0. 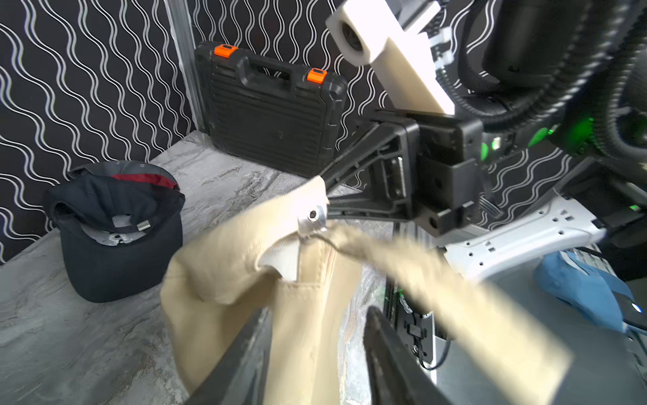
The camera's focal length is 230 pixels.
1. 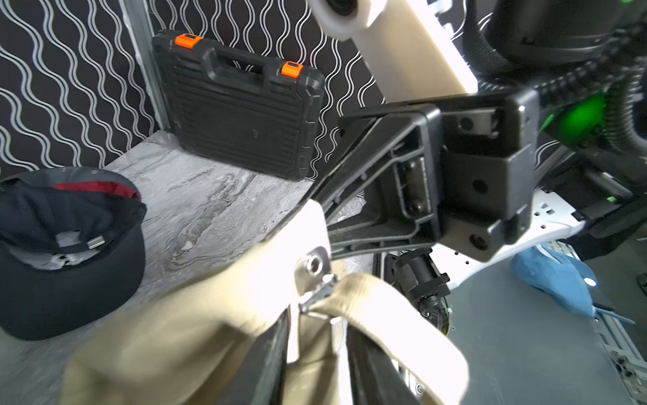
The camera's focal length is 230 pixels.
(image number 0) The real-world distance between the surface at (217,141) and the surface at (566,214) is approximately 77.1 cm.
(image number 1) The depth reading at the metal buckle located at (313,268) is 9.3 cm.
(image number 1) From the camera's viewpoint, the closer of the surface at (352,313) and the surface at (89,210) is the surface at (352,313).
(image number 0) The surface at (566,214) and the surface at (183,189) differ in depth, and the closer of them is the surface at (566,214).
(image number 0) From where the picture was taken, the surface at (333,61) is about 53.6 cm away.
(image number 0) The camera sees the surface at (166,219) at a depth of 45.2 cm.
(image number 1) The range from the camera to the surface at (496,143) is 10.0 cm.
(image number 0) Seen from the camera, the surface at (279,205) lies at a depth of 13.6 cm.
